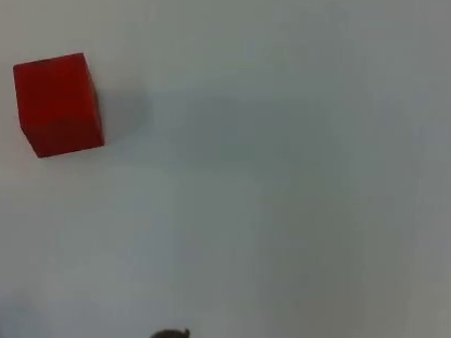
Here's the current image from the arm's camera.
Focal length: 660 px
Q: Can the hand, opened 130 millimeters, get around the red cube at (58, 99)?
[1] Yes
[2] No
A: 1
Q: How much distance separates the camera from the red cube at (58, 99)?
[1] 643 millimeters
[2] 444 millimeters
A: 2
